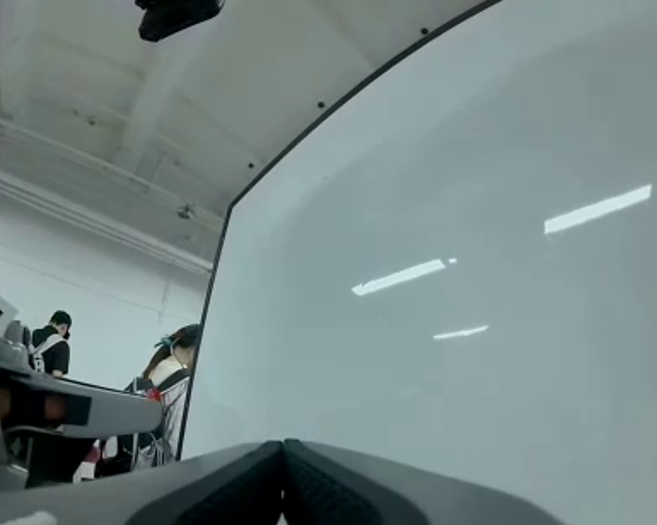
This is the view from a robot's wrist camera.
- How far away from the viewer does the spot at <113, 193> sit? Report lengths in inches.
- It's roughly 99.3 inches from the lens.
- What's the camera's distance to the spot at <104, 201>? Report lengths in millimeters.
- Close to 2422 millimeters.
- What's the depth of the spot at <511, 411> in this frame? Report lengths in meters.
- Somewhere near 0.100 meters.
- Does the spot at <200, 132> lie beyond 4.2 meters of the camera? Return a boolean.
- False
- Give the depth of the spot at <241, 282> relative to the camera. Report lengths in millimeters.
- The spot at <241, 282> sits about 361 millimeters away.
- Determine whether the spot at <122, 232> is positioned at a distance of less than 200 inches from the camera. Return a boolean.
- True
